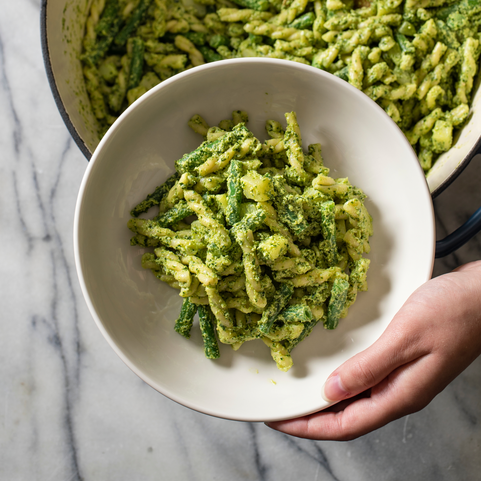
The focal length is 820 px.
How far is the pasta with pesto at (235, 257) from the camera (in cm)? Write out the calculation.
Endpoints: (285, 113), (285, 372)
Physical span: about 15.2 cm
Apparent span = 372 - 113 = 259 px
Depth = focal length * physical span / apparent span = 820 * 15.2 / 259 = 48.1 cm
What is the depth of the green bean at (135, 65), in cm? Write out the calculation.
Endpoints: (138, 37), (134, 87)
Physical span: about 3.3 cm
Apparent span = sqrt((138 - 134)^2 + (87 - 37)^2) = 50 px
Depth = focal length * physical span / apparent span = 820 * 3.3 / 50 = 54.1 cm
